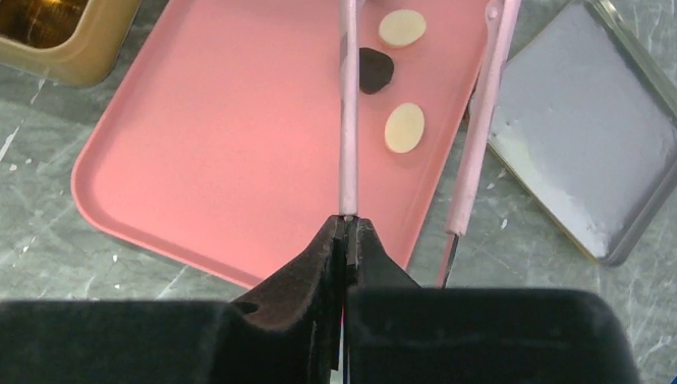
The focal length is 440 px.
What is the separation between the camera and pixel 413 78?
1.099ft

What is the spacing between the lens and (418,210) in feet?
1.057

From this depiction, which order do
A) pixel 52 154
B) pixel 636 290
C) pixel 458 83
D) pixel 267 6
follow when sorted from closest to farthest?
1. pixel 52 154
2. pixel 267 6
3. pixel 458 83
4. pixel 636 290

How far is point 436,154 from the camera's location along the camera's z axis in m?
0.330

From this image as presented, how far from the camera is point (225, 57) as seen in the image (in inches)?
12.22

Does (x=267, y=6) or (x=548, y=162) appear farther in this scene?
(x=548, y=162)

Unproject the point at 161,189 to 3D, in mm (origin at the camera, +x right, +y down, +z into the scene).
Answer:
(-115, -2, 295)

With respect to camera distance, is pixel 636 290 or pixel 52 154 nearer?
pixel 52 154

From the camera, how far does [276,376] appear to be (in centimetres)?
5.3

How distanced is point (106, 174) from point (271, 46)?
13.9 cm

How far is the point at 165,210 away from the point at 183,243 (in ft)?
0.081

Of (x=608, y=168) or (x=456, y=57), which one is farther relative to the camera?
(x=608, y=168)

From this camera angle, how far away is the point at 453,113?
1.095ft

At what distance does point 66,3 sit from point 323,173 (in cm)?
19.0

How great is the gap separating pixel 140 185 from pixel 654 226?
41.9cm

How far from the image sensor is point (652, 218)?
14.19 inches

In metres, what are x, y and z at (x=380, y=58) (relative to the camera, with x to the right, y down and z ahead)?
(0.030, -0.097, 0.315)

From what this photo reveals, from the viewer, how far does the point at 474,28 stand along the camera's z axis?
13.78 inches

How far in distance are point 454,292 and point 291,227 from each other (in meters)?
0.279

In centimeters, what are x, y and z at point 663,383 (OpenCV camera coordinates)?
(27.8, 16.4, 36.3)

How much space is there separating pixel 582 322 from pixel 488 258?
1.069 feet

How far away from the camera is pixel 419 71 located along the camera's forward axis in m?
0.337

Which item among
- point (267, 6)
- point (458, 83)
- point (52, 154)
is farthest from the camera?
point (458, 83)
